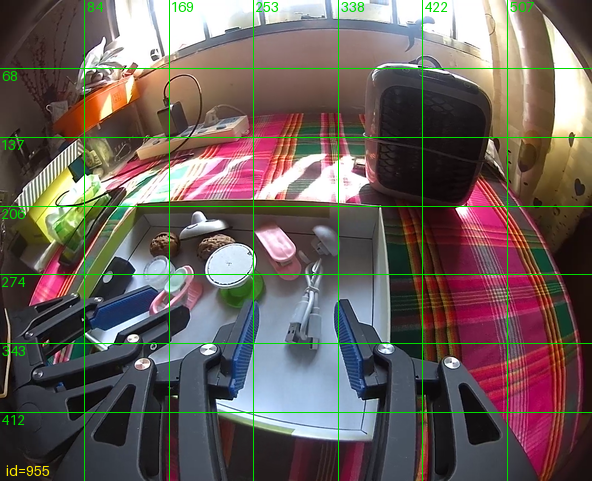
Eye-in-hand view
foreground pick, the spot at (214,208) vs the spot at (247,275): The spot at (247,275).
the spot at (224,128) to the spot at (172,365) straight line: 0.379 meters.
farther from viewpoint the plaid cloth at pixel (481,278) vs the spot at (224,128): The spot at (224,128).
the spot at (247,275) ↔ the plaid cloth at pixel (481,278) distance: 0.186 meters.
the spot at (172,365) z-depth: 0.066 meters.
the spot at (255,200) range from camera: 0.173 meters.
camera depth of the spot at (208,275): 0.135 meters.
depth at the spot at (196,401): 0.050 meters.
